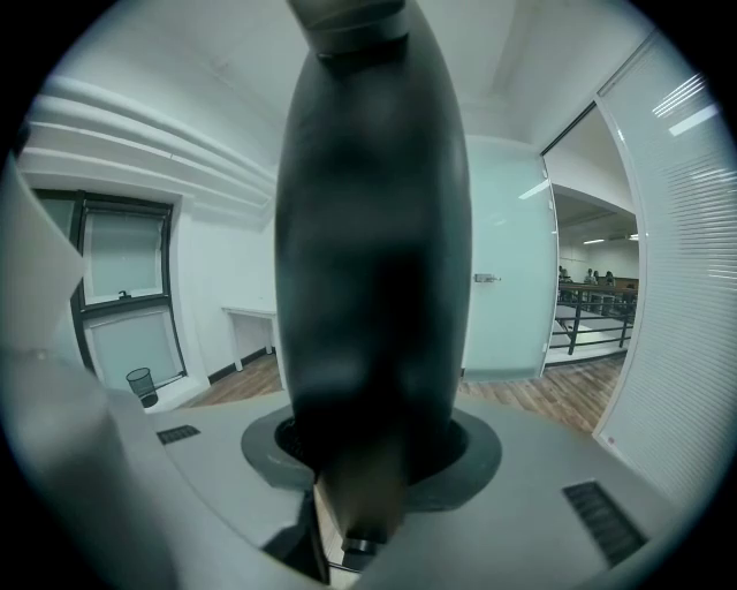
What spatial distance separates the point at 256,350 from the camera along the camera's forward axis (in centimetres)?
193.4

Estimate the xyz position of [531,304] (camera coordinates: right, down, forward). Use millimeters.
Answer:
(1516, 93, 1297)

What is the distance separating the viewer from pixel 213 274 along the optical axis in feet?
4.518

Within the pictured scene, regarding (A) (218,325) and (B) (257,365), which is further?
(B) (257,365)

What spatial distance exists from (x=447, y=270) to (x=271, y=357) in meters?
2.533

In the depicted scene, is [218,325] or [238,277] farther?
[238,277]

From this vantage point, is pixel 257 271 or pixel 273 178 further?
pixel 257 271

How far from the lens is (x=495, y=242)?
1334mm

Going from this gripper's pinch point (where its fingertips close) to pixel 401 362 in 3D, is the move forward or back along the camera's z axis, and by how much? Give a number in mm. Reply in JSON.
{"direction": "back", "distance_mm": 47}

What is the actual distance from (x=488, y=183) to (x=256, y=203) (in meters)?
2.570

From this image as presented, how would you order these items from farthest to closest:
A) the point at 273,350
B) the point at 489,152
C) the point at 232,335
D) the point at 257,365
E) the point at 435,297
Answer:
the point at 273,350, the point at 257,365, the point at 232,335, the point at 489,152, the point at 435,297

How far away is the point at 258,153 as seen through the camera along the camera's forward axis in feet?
5.157

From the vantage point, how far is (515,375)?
4.578 feet

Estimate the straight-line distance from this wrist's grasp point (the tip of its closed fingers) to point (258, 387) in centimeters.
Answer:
187.2

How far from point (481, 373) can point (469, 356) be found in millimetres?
253

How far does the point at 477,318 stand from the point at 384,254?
1.721m

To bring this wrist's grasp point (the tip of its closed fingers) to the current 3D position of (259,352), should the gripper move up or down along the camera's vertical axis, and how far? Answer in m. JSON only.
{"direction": "down", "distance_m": 0.697}

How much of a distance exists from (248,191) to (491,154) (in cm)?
263.4

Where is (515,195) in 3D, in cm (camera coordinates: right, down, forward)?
(135.3, -93.7, 121.7)

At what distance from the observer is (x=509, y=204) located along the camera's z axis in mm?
1247

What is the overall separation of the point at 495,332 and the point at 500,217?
1.073 meters

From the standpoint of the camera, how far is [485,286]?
4.608 ft

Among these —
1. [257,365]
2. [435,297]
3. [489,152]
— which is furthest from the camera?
[257,365]

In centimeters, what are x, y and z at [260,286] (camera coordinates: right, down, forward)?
(-141.1, -11.0, 199.8)

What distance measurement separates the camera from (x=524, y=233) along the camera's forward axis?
1.243 metres

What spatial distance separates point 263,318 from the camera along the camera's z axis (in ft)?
6.722

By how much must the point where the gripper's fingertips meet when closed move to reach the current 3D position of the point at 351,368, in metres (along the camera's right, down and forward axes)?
(0.000, -0.027, -0.047)
